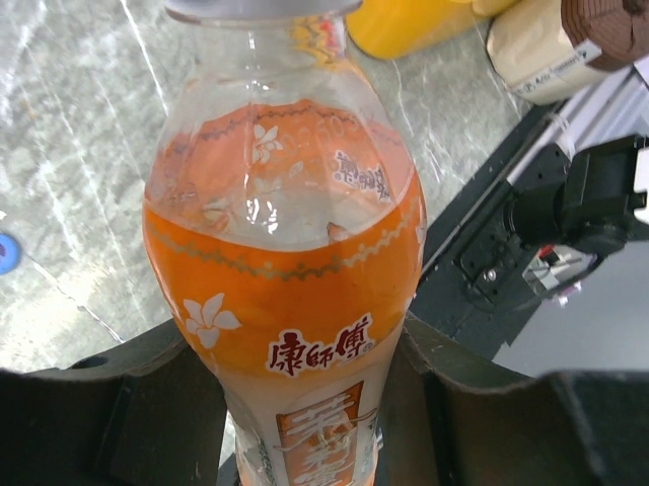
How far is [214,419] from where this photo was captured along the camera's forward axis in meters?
0.102

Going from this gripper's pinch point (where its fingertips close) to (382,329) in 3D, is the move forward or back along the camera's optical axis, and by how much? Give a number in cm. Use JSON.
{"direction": "back", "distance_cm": 7.6}

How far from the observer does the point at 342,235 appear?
6.1 centimetres

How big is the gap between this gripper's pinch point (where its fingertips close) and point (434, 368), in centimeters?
8.0

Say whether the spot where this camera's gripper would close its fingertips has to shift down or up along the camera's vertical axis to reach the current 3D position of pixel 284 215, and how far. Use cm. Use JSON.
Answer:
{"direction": "up", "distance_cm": 2.2}

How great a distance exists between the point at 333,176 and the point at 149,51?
341 millimetres

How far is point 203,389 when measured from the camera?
0.091 meters

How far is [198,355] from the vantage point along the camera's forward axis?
0.085m

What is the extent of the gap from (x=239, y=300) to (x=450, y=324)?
0.373 metres

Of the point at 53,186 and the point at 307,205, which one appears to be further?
the point at 53,186

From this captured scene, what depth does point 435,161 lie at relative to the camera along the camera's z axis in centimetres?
41.3

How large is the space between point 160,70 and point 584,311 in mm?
514

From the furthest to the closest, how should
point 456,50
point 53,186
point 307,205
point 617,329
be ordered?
1. point 617,329
2. point 456,50
3. point 53,186
4. point 307,205

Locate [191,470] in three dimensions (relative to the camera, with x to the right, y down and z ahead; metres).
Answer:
(-0.029, 0.049, 0.085)

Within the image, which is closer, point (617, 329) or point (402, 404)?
point (402, 404)

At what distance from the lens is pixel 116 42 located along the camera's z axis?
0.321m

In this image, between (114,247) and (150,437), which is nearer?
(150,437)

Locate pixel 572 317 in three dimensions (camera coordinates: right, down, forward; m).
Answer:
(0.288, 0.083, 0.454)

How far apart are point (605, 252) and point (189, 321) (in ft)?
1.219

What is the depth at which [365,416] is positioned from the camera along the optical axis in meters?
0.094

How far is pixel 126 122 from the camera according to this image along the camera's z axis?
1.048 feet

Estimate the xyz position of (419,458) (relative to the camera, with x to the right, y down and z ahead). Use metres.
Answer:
(0.017, 0.038, 0.070)

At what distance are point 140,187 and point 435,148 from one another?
28.7 centimetres

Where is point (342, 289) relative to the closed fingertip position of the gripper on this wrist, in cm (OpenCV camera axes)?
(0.9, -1.1, -8.6)

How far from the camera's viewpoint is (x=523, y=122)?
45.9cm

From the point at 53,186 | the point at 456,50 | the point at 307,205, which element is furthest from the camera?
the point at 456,50
